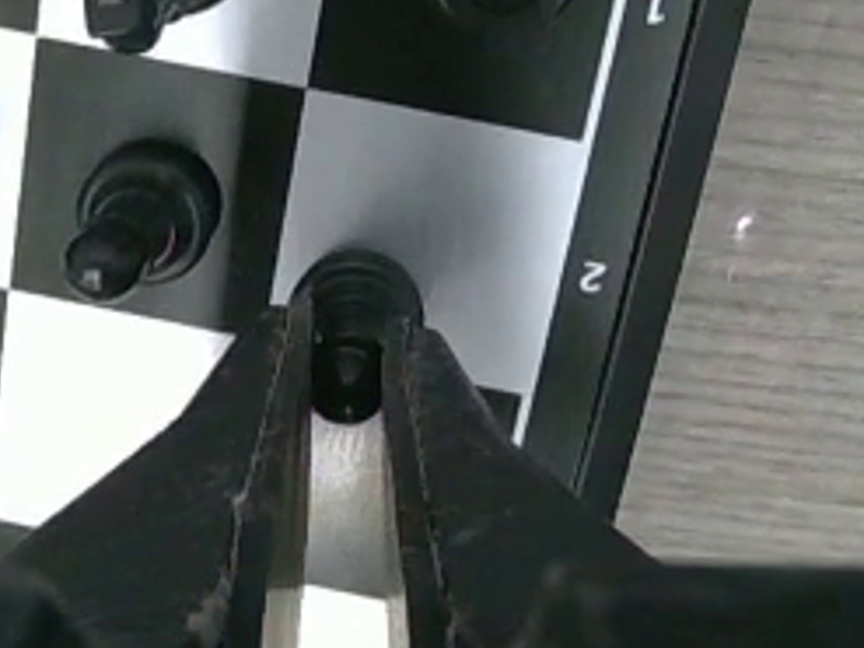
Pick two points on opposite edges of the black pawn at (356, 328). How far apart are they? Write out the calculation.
Actual size: about 2.0 cm
Opposite edges: (356, 250), (356, 422)
Size in the image = 422 - 250 = 172 px
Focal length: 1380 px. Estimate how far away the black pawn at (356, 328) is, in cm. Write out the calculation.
Distance = focal length * actual size / size in the image = 1380 * 2.0 / 172 = 16.0 cm
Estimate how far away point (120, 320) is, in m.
0.16
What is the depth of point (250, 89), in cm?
15.5
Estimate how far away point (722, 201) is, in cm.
16.9
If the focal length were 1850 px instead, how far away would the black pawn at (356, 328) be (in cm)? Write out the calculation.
Distance = focal length * actual size / size in the image = 1850 * 2.0 / 172 = 21.5 cm
